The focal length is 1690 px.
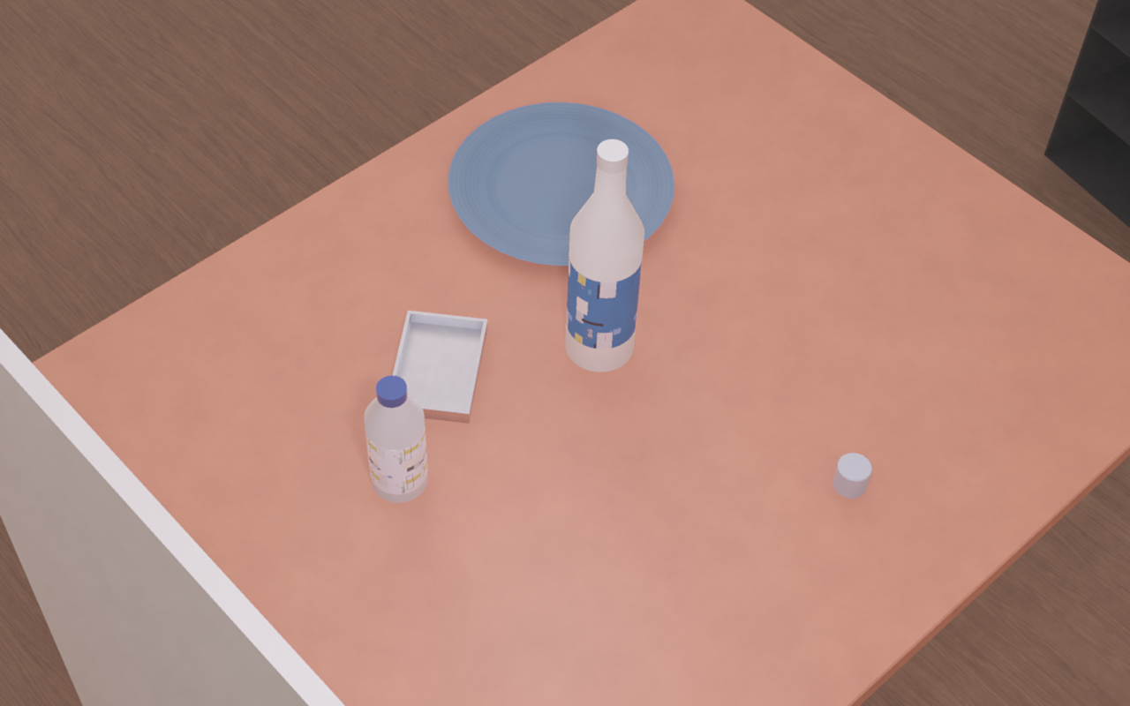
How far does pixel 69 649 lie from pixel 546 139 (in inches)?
34.75

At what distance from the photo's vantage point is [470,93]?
10.950 feet

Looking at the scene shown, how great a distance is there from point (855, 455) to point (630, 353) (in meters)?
0.274

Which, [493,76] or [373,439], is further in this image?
[493,76]

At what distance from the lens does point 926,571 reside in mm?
1695

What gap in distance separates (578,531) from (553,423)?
13.8 centimetres

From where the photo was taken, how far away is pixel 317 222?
196.8 centimetres

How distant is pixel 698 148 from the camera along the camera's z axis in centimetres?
206.0

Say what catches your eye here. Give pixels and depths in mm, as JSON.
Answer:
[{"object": "cylinder", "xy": [852, 476], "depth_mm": 1724}, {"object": "bottle", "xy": [395, 442], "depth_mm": 1647}]

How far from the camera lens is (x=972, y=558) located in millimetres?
1707

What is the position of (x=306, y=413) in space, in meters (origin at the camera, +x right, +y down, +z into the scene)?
(-0.275, 0.064, 1.797)

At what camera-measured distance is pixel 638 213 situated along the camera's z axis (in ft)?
6.484

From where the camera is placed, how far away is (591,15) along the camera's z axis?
3493mm

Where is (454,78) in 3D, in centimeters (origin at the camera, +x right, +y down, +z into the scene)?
(-22.1, -54.7, 336.3)

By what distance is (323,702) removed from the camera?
1282mm

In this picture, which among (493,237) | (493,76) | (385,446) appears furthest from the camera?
(493,76)

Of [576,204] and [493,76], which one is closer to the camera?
[576,204]

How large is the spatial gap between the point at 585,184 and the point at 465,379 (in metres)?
0.323
